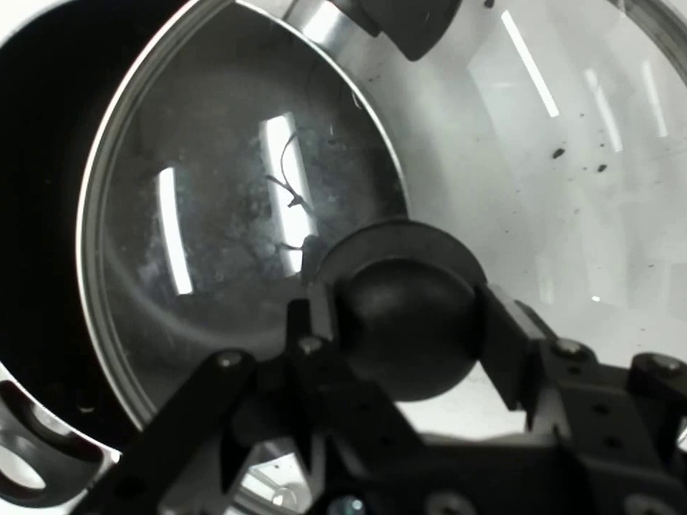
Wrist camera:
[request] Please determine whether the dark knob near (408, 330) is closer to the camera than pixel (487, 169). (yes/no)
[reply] Yes
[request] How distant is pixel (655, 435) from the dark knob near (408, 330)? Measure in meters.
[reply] 0.064 m
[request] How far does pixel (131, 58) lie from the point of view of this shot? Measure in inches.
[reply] 11.9 in
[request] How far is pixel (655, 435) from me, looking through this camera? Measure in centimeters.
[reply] 12.1 cm
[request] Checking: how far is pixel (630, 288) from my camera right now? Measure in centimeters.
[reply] 33.1 cm
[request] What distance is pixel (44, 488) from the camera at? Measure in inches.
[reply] 12.0 in
